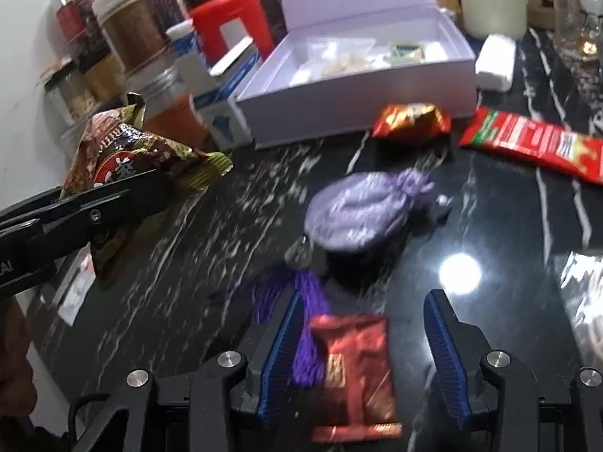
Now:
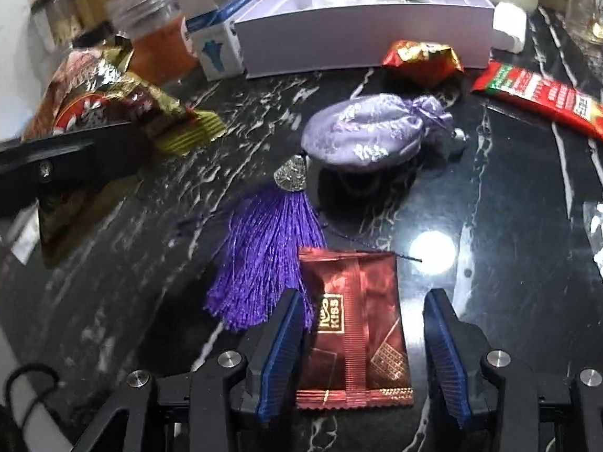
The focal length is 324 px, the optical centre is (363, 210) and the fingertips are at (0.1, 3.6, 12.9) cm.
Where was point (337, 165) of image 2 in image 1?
[332, 250]
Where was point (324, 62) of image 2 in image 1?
[324, 128]
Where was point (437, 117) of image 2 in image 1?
[418, 192]
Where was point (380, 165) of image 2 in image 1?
[367, 247]
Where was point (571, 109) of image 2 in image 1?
[555, 151]
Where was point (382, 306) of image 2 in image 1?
[375, 362]
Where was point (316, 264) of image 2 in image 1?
[323, 331]
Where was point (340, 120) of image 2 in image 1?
[333, 208]
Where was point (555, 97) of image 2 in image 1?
[538, 141]
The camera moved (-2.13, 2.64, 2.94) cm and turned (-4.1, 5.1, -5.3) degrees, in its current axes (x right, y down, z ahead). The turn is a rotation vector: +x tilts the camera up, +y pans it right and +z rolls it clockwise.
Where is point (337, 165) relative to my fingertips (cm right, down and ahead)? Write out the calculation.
Same point in image 1: (332, 250)
Lens distortion: small
Without the rotation = (332, 250) rotated by (4.1, -5.1, 5.3) degrees = (300, 223)
Shift in y = 223 − 165 = 58 px
Pixels from centre = 223 − 210 = 13 px
Depth = (focal length × move down − pixels from centre × move ahead) / shift = (324 × 2.64 − 13 × 2.94) / 58 = (855.36 − 38.22) / 58 = 817.14 / 58 = 14.1 cm
Right of the camera = (x − centre x) × depth / focal length = (337 − 363) × 14.1 / 324 = -1.1 cm
Down from the camera = (y − centre y) × depth / focal length = (165 − 210) × 14.1 / 324 = -2.0 cm
Offset = (right, down, depth) − fingertips = (-1.1, -2.0, 14.1) − (0.1, 3.6, 12.9) = (-1.2, -5.6, 1.2) cm
Between the fingers? no
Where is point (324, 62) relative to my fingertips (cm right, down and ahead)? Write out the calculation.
Same point in image 1: (324, 128)
Lens distortion: too large to triangulate
Depth ≈ 26.0 cm
Right of the camera ≈ -3.4 cm
Down from the camera ≈ -12.9 cm
Offset = (right, down, depth) − fingertips = (-3.4, -12.9, 26.0) − (0.1, 3.6, 12.9) = (-3.5, -16.5, 13.1) cm
Between the fingers? no
